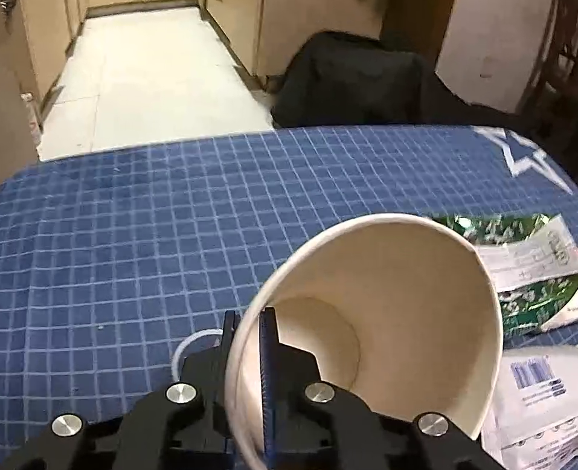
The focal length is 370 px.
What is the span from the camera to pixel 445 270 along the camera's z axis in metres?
0.096

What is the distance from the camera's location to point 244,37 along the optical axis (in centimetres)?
130.9

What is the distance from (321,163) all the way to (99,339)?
0.654 feet

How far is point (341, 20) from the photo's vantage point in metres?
1.200

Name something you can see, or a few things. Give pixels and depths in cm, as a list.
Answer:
- pale floor (145, 77): 140.4 cm

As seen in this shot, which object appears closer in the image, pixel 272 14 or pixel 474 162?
pixel 474 162

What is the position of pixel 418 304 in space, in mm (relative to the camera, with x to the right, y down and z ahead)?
(39, 21, 106)

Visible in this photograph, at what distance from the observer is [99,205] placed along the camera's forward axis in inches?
8.66

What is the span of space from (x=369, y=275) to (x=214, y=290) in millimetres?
107

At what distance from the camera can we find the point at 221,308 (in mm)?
187

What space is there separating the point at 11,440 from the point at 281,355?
0.145 meters

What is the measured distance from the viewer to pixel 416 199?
0.270 m

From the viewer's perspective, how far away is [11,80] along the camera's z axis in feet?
2.042

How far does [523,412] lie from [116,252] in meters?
0.241

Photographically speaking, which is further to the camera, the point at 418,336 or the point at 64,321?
the point at 64,321

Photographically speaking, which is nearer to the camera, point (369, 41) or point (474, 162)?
point (474, 162)

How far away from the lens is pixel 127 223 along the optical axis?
0.214 meters

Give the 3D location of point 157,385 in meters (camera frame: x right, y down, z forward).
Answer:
(-0.059, 0.070, 0.154)
